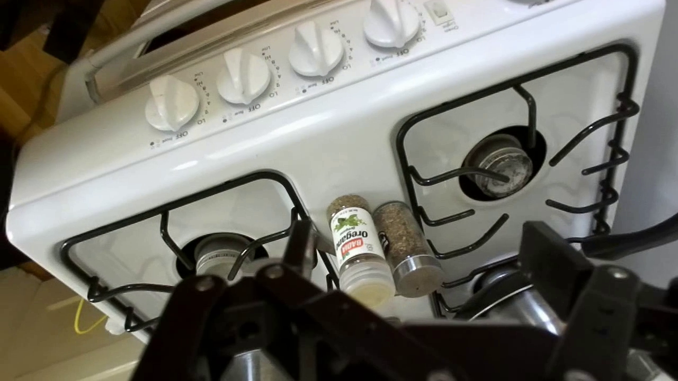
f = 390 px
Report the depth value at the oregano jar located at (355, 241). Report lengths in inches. around 13.1 in
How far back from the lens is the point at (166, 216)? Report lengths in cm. around 37.1 cm
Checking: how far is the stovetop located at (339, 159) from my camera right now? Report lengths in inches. around 14.2 in
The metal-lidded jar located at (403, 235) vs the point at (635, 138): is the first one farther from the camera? no
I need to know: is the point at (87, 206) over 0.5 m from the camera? no
